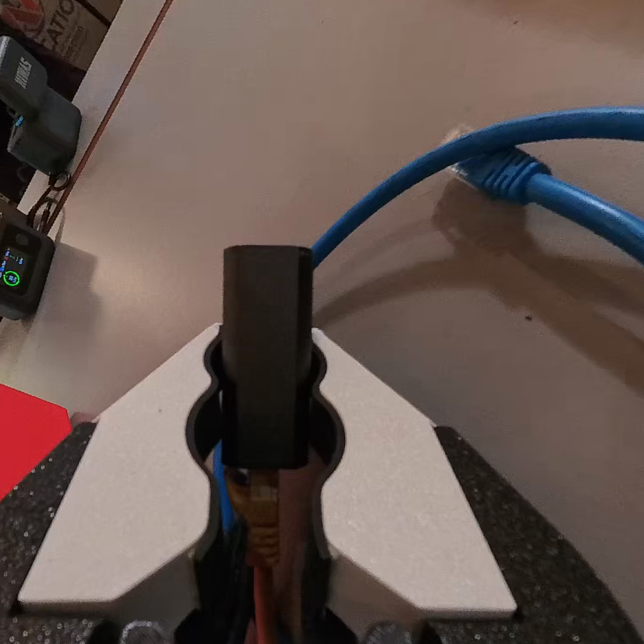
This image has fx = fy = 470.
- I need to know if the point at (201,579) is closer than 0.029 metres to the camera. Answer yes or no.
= No.
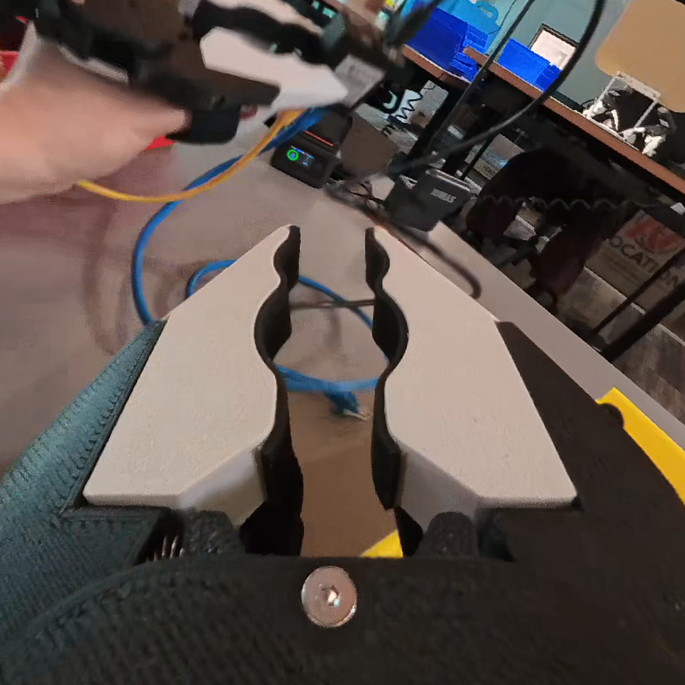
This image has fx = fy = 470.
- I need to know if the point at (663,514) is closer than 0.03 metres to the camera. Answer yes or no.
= No.
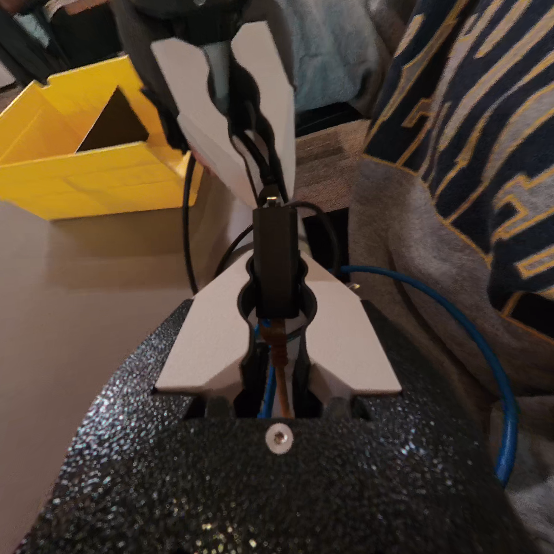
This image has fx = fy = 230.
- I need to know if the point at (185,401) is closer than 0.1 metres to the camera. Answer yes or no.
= Yes.
